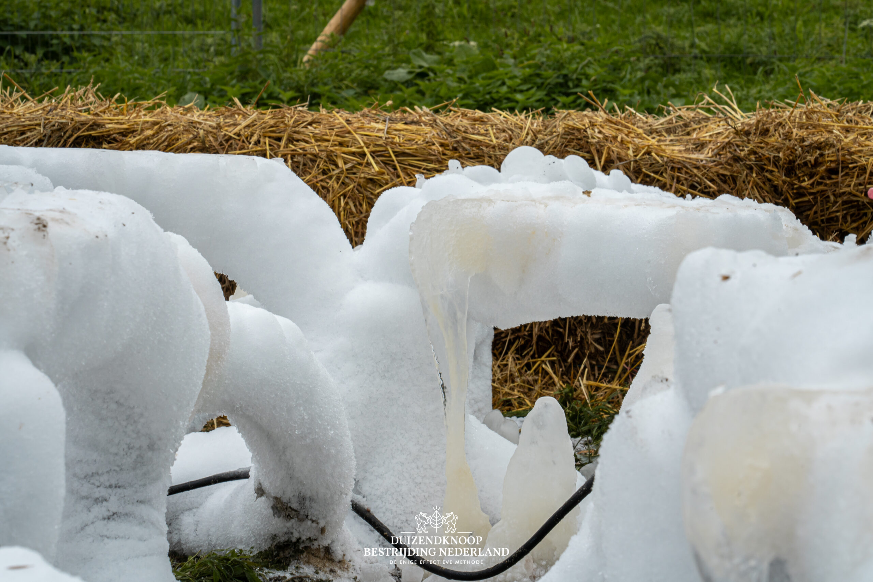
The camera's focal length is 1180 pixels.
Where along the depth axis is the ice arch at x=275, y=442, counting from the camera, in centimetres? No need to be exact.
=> Close to 125 centimetres.
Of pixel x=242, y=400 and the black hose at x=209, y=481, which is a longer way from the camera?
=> The black hose at x=209, y=481 sits farther back.
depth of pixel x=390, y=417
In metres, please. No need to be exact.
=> Estimated at 1.42 metres.
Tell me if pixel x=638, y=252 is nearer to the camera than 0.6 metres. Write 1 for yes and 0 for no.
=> 0
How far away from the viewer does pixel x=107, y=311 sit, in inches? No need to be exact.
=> Pixel x=107, y=311 sits about 38 inches away.
